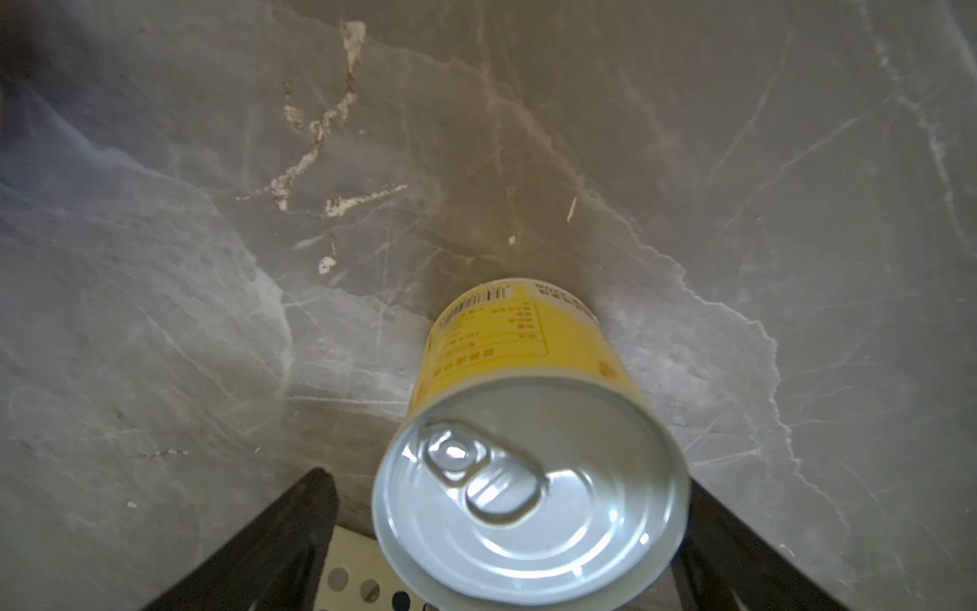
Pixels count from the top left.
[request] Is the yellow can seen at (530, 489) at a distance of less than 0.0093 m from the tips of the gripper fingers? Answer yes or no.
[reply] No
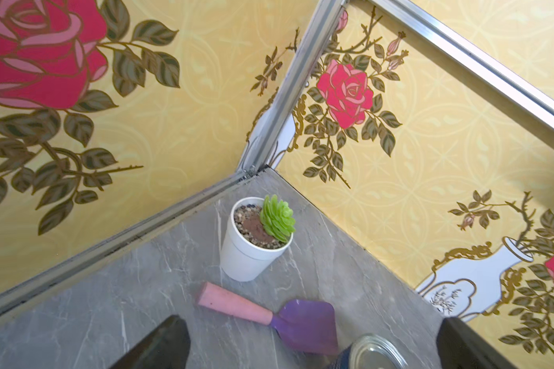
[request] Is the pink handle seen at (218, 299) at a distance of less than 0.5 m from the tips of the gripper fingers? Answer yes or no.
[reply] Yes
